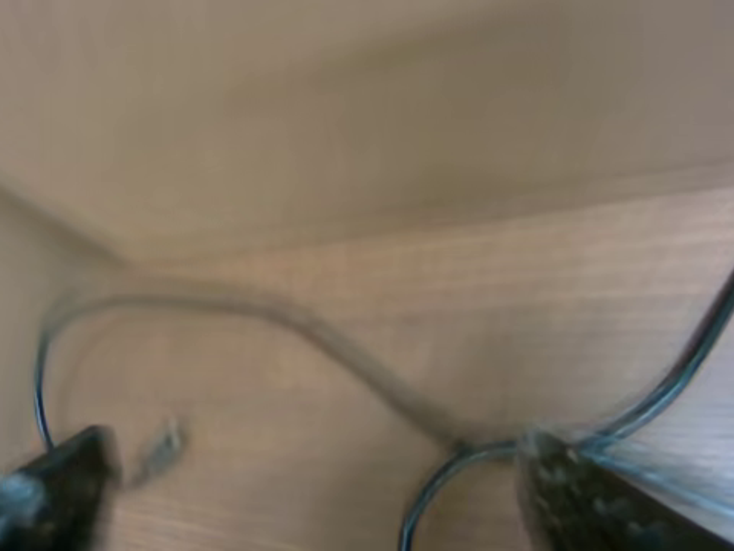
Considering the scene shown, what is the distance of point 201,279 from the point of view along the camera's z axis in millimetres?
320

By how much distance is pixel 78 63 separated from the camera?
19.4 cm

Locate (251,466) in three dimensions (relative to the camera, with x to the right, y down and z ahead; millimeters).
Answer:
(-58, 96, 246)

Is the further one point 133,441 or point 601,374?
point 133,441

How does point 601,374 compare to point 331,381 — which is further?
point 331,381

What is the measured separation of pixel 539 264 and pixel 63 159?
255 mm

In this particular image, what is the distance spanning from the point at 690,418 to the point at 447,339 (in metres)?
0.09

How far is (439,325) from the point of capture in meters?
0.24

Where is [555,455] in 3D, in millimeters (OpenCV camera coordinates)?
(32, 31, 88)

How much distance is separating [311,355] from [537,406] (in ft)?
0.37

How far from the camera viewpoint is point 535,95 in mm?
185

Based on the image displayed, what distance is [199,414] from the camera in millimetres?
273

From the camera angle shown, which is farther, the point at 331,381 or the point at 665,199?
the point at 331,381

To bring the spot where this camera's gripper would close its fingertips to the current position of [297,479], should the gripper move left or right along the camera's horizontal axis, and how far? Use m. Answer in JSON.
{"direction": "left", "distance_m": 0.024}

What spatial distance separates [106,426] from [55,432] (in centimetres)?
5.0

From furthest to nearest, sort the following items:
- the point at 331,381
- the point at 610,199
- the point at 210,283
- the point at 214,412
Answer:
the point at 210,283 > the point at 214,412 > the point at 331,381 > the point at 610,199

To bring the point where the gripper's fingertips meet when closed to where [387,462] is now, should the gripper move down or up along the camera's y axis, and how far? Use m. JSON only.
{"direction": "down", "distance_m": 0.048}

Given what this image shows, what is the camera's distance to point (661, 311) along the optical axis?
0.659 feet

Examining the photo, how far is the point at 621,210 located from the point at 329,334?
147 millimetres

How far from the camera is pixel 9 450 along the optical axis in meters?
0.33

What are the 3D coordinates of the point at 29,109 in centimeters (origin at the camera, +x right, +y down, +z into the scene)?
(-16.3, -8.1, 22.5)

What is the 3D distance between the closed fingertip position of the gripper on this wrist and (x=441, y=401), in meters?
0.13

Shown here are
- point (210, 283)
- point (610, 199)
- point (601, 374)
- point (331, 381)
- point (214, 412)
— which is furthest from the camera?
point (210, 283)

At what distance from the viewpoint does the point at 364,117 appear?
0.671 ft

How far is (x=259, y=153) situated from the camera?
235mm

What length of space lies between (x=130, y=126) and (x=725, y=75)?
0.771 ft

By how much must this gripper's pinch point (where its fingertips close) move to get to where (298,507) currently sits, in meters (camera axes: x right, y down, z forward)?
(-0.022, 0.073, 0.131)
